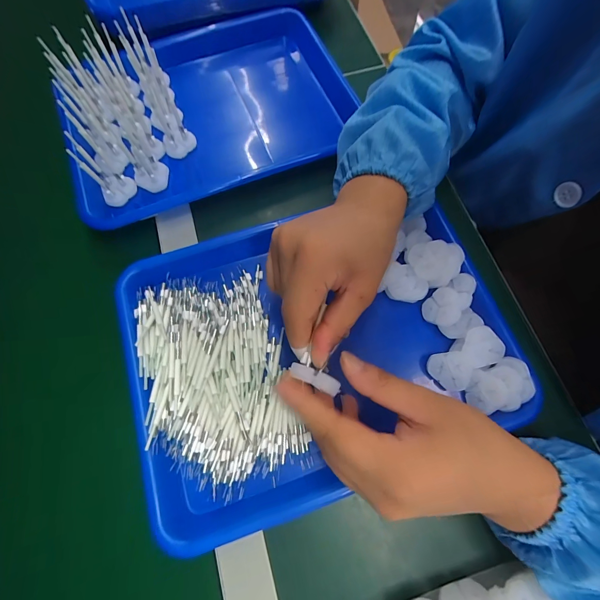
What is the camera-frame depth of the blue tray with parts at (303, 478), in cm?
28.4
